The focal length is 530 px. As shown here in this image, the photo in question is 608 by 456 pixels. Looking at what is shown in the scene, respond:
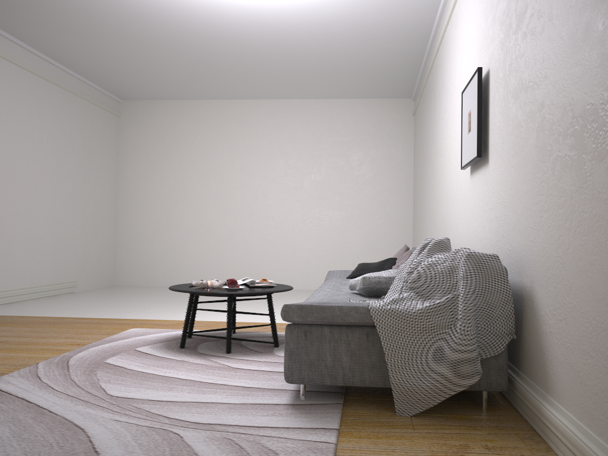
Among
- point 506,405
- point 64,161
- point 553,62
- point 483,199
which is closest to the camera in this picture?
point 553,62

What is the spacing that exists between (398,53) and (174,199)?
15.0 feet

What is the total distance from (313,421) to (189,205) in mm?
7187

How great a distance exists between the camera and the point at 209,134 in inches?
355

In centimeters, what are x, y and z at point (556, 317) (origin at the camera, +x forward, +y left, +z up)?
(208, -92, -35)

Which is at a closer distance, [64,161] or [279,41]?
[279,41]

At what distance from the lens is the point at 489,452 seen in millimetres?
2017

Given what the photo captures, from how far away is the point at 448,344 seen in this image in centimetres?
240

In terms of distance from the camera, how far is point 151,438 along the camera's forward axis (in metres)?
2.08

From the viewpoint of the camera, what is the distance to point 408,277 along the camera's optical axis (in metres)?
2.71

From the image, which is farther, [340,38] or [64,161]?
[64,161]

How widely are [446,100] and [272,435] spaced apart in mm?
3887

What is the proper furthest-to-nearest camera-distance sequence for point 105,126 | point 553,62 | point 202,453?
1. point 105,126
2. point 553,62
3. point 202,453

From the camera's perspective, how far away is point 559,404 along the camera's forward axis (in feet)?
6.70

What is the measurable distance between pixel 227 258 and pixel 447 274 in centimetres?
677

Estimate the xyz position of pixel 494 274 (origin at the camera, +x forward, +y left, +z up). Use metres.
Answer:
(2.48, -0.80, -0.21)

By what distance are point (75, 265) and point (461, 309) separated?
6930 millimetres

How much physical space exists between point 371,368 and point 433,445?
524mm

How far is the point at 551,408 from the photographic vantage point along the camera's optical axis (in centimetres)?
208

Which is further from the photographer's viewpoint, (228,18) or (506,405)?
(228,18)

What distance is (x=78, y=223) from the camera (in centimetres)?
790

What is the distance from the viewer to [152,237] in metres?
9.04

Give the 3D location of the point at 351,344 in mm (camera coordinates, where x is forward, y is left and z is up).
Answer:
(2540, -127, -558)
